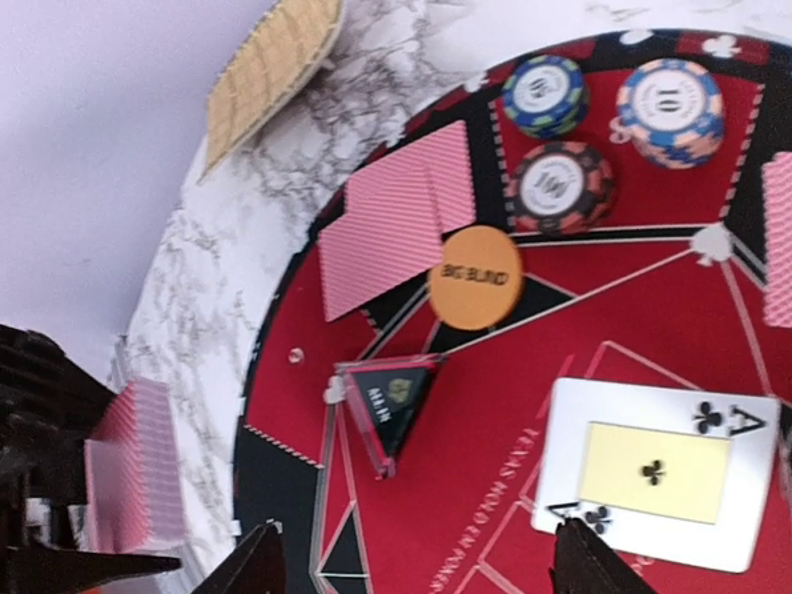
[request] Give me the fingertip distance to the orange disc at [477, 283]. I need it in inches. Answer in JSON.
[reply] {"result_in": 5.3}
